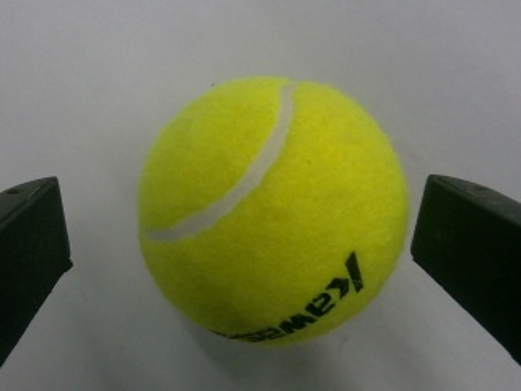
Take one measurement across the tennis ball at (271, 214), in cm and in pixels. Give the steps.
True size ≈ 5.9 cm
Opposite edges: (271, 79), (271, 344)
Size in pixels = 344 - 79 = 265 px
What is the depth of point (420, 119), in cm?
12.9
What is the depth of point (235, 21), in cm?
13.3
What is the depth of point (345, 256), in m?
0.068
